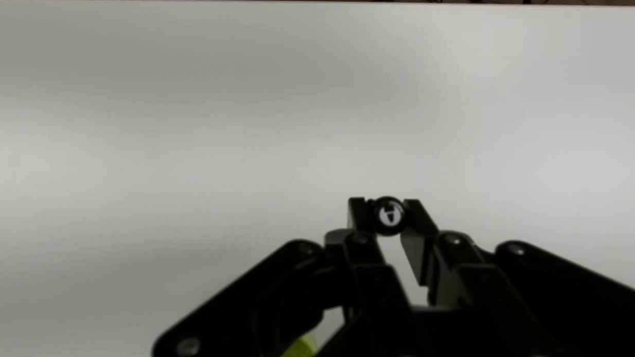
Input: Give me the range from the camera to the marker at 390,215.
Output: 15.5 cm
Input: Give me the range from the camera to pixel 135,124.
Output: 39.5 cm
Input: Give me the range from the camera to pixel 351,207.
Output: 15.7 cm
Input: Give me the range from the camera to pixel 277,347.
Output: 10.5 cm
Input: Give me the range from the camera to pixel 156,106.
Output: 39.7 cm
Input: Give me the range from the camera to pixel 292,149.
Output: 40.6 cm
